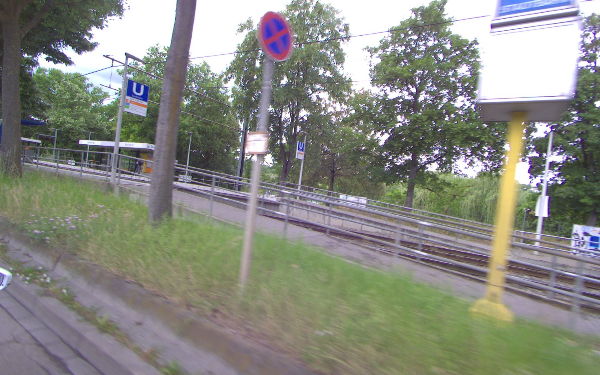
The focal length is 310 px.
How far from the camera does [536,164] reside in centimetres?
1722

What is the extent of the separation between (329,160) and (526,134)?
27771mm

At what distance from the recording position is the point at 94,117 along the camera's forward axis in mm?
48675

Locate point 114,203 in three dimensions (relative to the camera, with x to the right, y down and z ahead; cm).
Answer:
(-383, 14, 632)

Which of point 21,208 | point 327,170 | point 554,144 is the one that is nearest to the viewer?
point 21,208

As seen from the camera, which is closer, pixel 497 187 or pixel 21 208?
pixel 21 208

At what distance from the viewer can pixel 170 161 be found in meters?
5.25

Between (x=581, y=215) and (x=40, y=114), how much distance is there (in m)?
28.0

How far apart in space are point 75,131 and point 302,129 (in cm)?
4067

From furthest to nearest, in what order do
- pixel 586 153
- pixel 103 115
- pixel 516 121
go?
pixel 103 115
pixel 586 153
pixel 516 121

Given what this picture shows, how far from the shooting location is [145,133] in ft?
115

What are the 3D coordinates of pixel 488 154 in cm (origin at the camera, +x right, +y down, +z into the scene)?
(1163, -250, 1918)

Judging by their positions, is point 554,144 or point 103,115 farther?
point 103,115

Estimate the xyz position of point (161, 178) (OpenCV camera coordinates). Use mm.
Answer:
(-2357, -273, 5194)

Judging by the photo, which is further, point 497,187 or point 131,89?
point 497,187

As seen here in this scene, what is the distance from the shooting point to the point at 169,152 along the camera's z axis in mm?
5179

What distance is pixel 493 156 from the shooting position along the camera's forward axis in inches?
703

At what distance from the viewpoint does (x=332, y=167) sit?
32.5 meters

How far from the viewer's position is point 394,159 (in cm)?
2087

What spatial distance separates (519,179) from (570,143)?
14515 mm

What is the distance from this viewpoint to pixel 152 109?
28.8m

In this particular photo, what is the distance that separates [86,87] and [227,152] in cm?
3390

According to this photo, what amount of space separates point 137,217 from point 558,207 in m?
19.0
